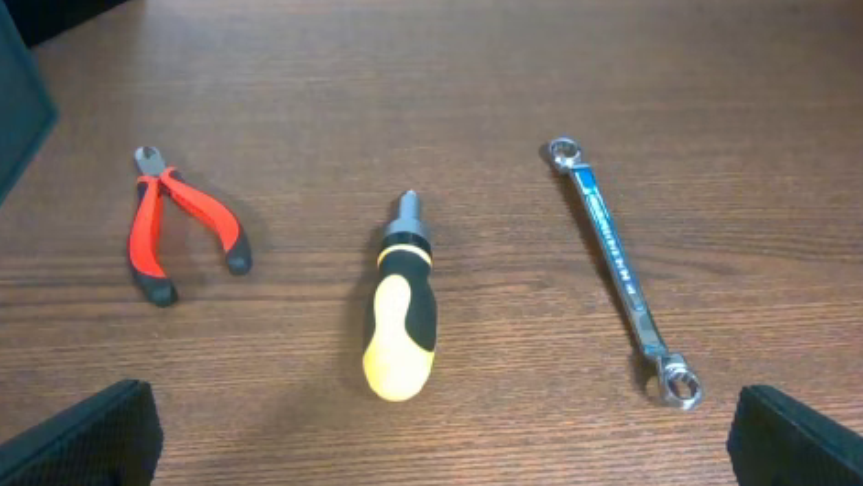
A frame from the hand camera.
> Is the steel wrench at a distance of less than 450 millimeters from the tips of the gripper fingers?
[A] No [B] Yes
[B] Yes
> Is the gripper pointing at the yellow-black screwdriver tightly enough, meaning within 40 millimeters?
[A] Yes [B] No
[B] No
> Forward distance along the approach axis, fingertips to the yellow-black screwdriver?
[A] 120 millimeters [B] 242 millimeters [C] 30 millimeters [D] 60 millimeters
[A] 120 millimeters
